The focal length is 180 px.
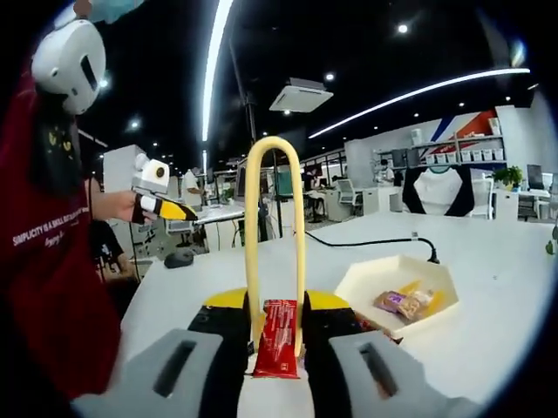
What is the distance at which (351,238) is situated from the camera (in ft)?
1.925

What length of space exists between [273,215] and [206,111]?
2237 mm

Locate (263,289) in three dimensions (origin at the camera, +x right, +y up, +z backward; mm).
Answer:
(-25, -162, -338)

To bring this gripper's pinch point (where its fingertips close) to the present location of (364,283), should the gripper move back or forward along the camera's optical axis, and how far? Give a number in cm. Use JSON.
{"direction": "forward", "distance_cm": 16.0}

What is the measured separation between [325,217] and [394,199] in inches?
70.02

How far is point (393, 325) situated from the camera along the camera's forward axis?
16.7 centimetres

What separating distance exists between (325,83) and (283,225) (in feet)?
8.978

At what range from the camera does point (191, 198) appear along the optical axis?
3316 mm

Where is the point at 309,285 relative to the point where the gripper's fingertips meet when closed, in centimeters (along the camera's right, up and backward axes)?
(5.4, -9.7, -20.8)

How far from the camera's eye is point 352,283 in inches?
11.17

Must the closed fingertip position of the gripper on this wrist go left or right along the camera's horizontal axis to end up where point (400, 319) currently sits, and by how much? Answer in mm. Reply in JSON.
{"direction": "right", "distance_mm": 157}

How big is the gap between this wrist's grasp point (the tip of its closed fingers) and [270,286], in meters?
0.248

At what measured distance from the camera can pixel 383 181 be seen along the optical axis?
3850 mm

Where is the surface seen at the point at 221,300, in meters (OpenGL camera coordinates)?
(-0.028, -0.048, -0.084)

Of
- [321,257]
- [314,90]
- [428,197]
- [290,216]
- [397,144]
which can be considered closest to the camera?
[321,257]

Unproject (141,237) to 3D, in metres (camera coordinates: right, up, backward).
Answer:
(-2.998, -0.654, -3.250)

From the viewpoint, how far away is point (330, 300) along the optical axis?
0.088 meters

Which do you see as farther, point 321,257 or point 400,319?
point 321,257

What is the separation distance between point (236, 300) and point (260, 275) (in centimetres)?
33.6

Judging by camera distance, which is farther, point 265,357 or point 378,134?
point 378,134

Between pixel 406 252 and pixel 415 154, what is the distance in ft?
12.799

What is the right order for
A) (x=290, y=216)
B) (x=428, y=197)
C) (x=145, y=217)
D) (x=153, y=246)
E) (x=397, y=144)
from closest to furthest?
(x=145, y=217), (x=428, y=197), (x=290, y=216), (x=153, y=246), (x=397, y=144)

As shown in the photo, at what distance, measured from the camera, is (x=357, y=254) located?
444 millimetres

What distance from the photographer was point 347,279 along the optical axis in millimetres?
277

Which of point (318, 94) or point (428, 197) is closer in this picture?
point (428, 197)

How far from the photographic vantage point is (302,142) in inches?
75.59

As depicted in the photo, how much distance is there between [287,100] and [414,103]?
324.5 cm
